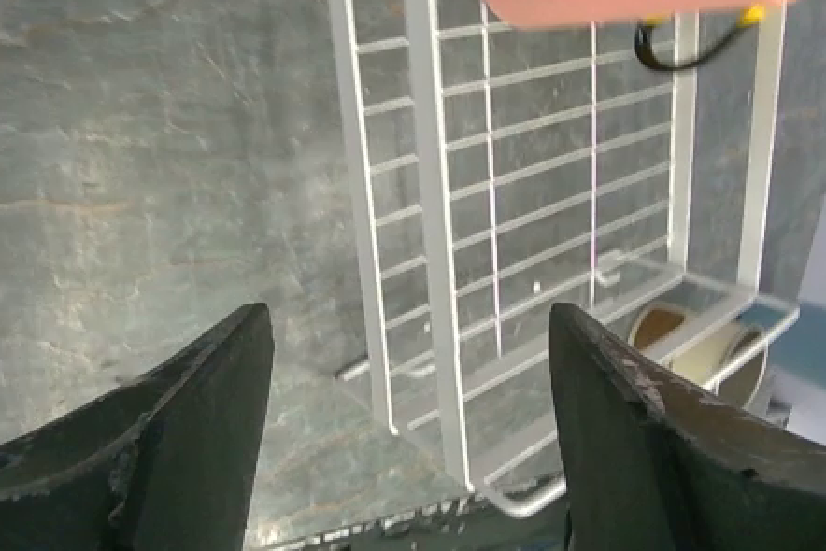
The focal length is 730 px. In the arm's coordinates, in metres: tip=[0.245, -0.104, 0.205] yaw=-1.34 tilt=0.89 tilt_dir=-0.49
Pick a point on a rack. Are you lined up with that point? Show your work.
Rack: at (522, 161)
Where the gripper would land if lowered straight down: (105, 177)
Offset right in the picture ≈ 0.250 m
Offset up in the picture ≈ -0.023 m, ignoring height (the point only appears above the landing spot because of the viewpoint)
Picture right, in the arm's axes = (cos(yaw), sin(yaw)) = (cos(-1.34), sin(-1.34)) = (0.229, -0.973)
Picture up, in the arm's axes = (-sin(yaw), cos(yaw)) = (0.973, 0.229)
Move = offset right · picture right + offset up · picture up = 0.250 · (0.229, -0.973) + (-0.023) · (0.973, 0.229) = (0.035, -0.249) m
Target = tip + move = (0.245, -0.104) + (0.035, -0.249) = (0.280, -0.353) m
Distance to move = √(0.035² + (-0.249)²) = 0.251 m
Lined up (within 0.02 m)? 0.251 ≥ 0.02, so no
